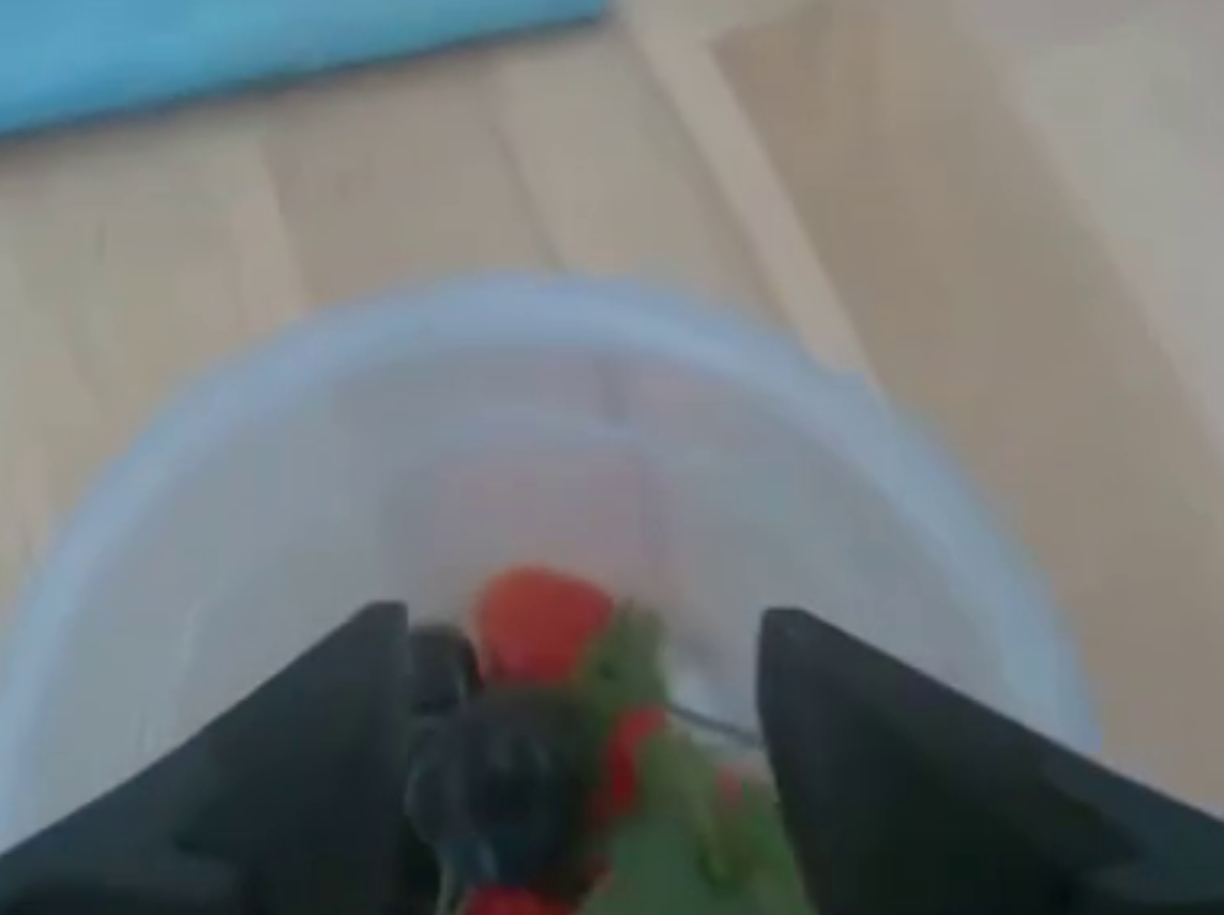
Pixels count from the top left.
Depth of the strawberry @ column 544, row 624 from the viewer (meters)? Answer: 0.158 m.
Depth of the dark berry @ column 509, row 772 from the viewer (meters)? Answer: 0.140 m.
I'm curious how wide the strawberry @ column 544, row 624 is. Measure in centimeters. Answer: 2.1 cm.
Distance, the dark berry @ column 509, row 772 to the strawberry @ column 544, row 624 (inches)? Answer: 1.0 in.
